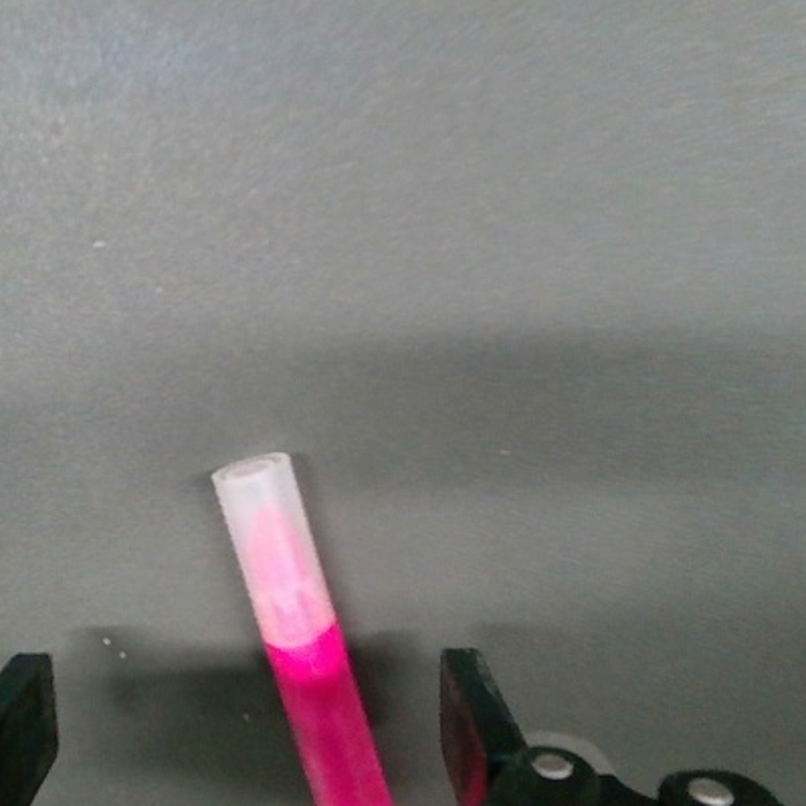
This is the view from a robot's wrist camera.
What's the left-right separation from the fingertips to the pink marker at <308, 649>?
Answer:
12 millimetres to the right.
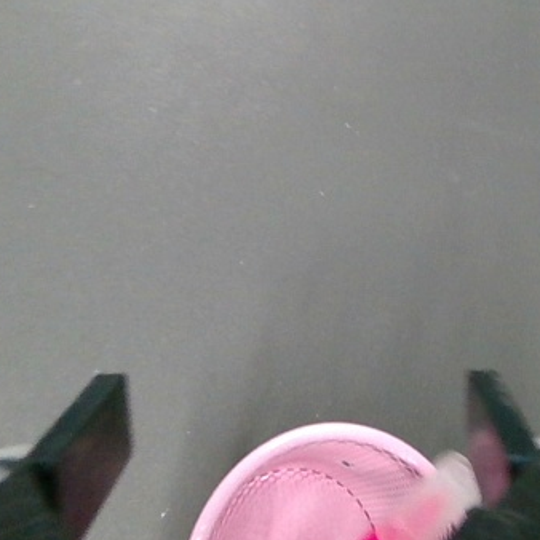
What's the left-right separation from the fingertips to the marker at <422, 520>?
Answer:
37 millimetres to the right.
